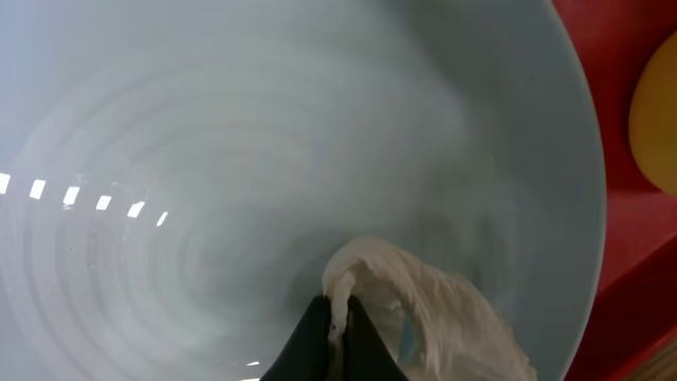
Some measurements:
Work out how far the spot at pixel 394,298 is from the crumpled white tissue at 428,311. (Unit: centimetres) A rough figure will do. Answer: 1 cm.
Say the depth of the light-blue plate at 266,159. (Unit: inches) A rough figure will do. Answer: 4 in.
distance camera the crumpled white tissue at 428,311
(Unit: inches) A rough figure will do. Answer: 4 in.
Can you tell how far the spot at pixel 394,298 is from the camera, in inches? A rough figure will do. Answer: 4 in.
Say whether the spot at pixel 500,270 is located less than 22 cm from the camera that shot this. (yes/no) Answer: Yes.
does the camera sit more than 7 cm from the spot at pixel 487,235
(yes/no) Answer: Yes.
